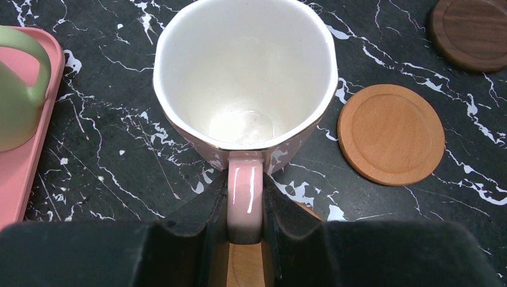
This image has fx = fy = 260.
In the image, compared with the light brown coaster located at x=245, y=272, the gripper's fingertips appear higher.
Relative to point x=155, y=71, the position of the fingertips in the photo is lower.
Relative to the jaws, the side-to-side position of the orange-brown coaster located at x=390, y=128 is 12.3cm to the right.
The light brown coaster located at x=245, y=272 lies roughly 8.6cm from the fingertips.
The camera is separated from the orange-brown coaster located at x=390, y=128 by 21.9cm.
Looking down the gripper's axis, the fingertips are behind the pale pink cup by 5.4cm.
